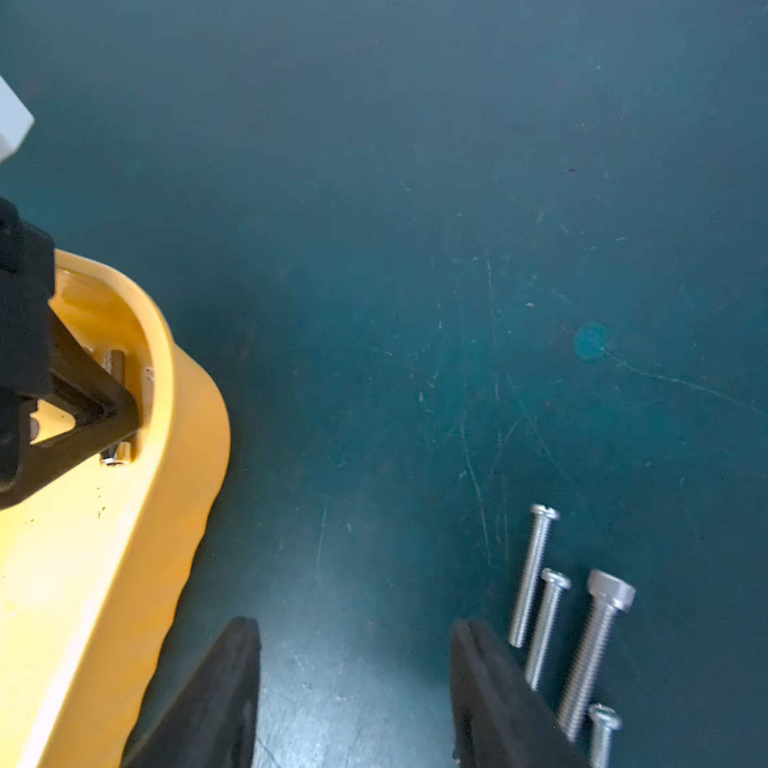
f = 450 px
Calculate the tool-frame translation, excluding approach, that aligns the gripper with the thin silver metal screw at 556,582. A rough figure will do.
7 centimetres right and 3 centimetres down
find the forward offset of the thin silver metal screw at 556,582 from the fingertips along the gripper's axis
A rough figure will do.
approximately 5 centimetres
